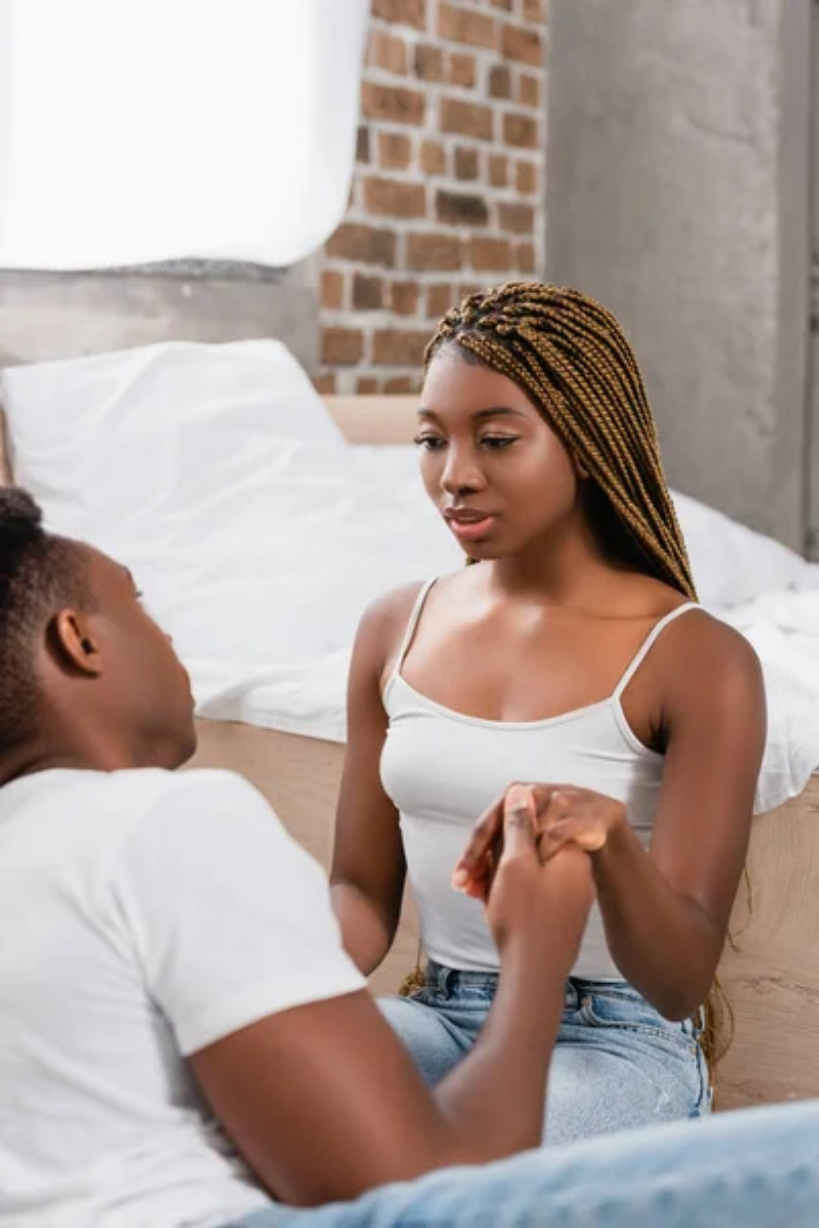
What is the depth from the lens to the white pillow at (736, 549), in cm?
276.4
